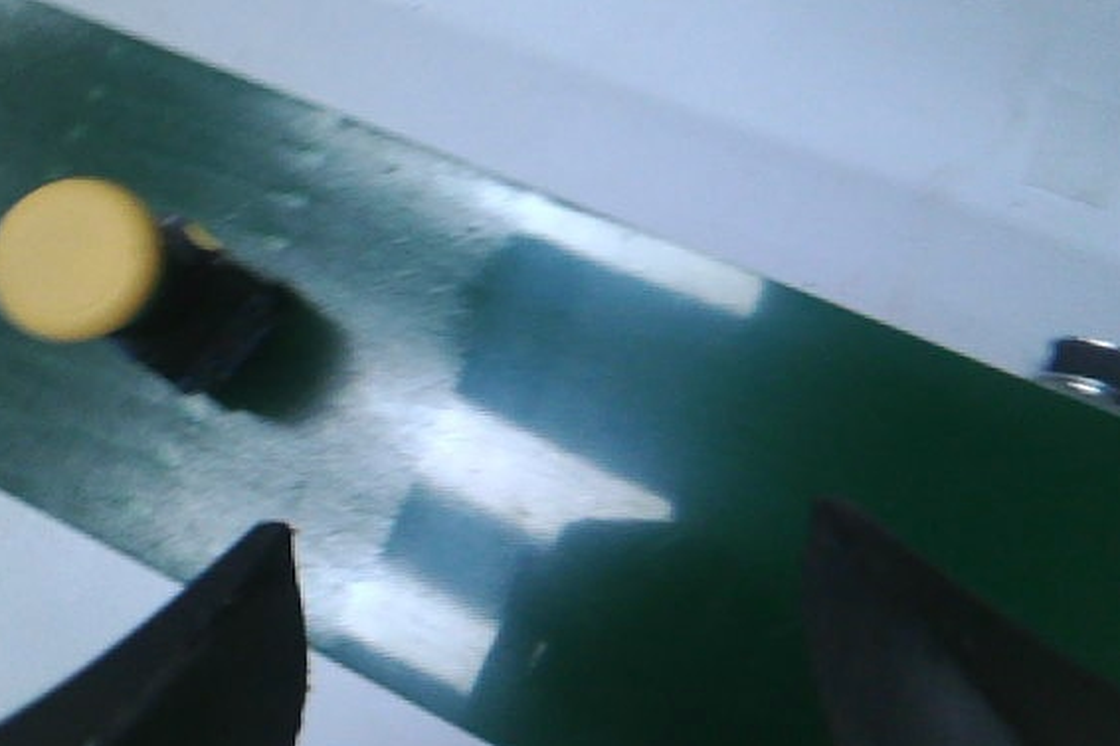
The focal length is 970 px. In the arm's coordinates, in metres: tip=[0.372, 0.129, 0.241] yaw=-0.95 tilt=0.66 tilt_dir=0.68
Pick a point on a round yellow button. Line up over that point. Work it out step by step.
Round yellow button: at (76, 250)
Going straight down, the gripper lands at: (589, 605)
Offset right in the image ≈ -0.113 m
Offset up in the image ≈ 0.078 m
Image right, in the arm's axes = (cos(yaw), sin(yaw)) = (cos(-0.95), sin(-0.95)) = (0.582, -0.813)
Image up, in the arm's axes = (-sin(yaw), cos(yaw)) = (0.813, 0.582)
Move = offset right · image right + offset up · image up = -0.113 · (0.582, -0.813) + 0.078 · (0.813, 0.582) = (-0.002, 0.137) m
New position = tip + move = (0.372, 0.129) + (-0.002, 0.137) = (0.370, 0.266) m
Length of the move = √((-0.002)² + 0.137²) = 0.137 m
Already lined up (within 0.02 m)? 0.137 ≥ 0.02, so no
